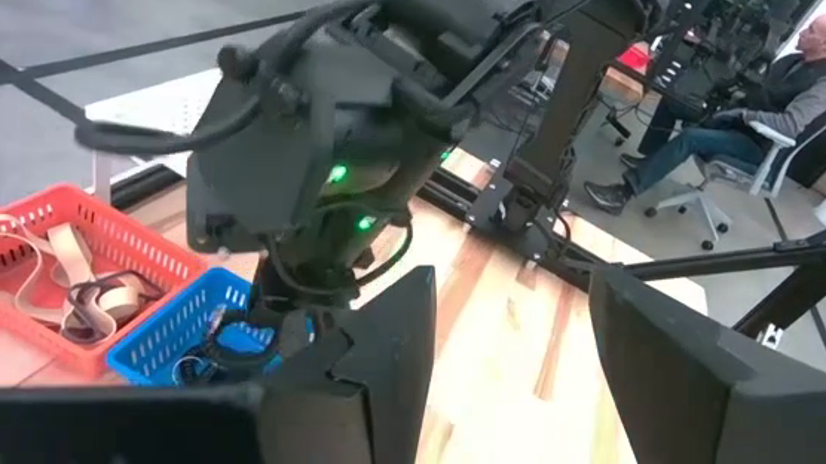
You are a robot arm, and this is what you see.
Operator: Should the gripper go up or down in the onboard camera view so it's aimed squarely at the blue basket at pixel (143, 357)?
Robot: Down.
Operator: Horizontal alignment with the blue basket at pixel (143, 357) requires moving which way, left or right?
Robot: Left.
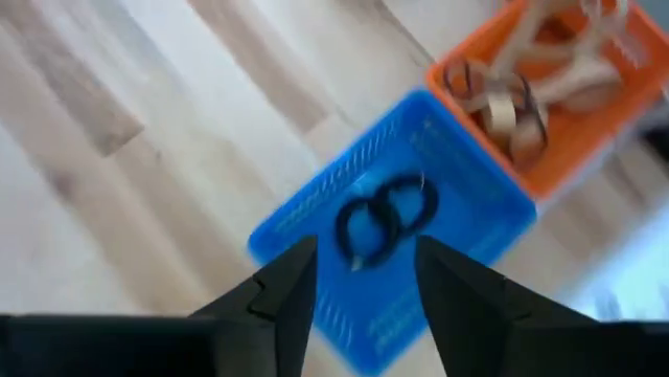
Operator: Should the gripper go up or down in the onboard camera view so it's aimed squarely at the blue basket at pixel (368, 314)?
Robot: Down.
Operator: Horizontal alignment with the blue basket at pixel (368, 314) requires moving which way, left or right?
Robot: Right.
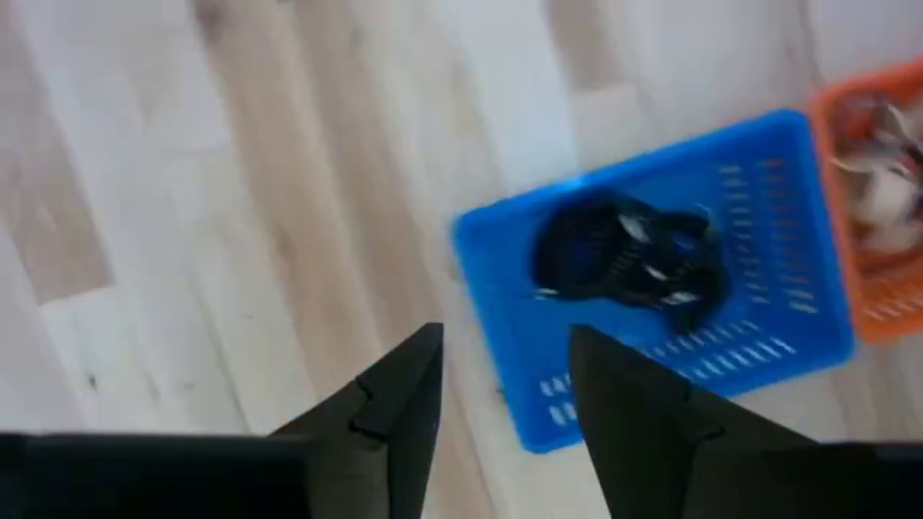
Operator: Should the gripper go up or down in the onboard camera view so it's aimed squarely at the blue basket at pixel (742, 172)?
Robot: Up.
Operator: Horizontal alignment with the orange basket at pixel (883, 278) requires moving which way, left or right?
Robot: Right.
